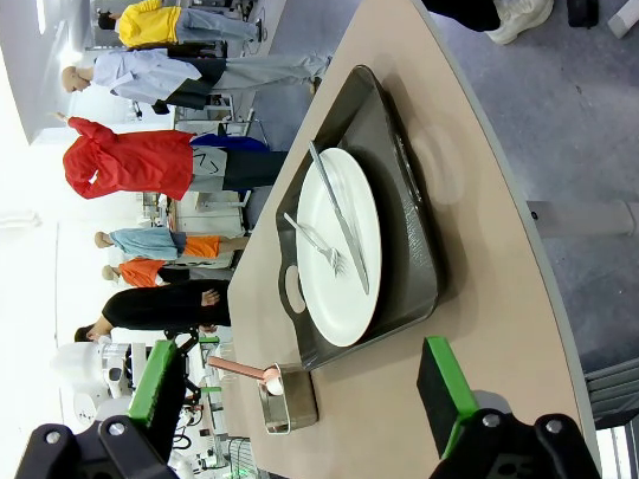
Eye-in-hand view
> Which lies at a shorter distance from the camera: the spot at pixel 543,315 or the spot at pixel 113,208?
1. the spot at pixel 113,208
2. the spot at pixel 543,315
2. the spot at pixel 543,315
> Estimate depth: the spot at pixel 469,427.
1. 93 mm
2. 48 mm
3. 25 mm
1. 93 mm
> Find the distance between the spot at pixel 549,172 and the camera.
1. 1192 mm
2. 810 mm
1. 1192 mm
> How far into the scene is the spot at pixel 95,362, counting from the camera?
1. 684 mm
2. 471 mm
1. 684 mm
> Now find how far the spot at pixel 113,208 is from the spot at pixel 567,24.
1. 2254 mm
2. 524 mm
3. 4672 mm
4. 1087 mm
3. 4672 mm
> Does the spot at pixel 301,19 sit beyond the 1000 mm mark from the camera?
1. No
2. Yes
2. Yes
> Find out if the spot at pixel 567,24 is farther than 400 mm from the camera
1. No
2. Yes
2. Yes
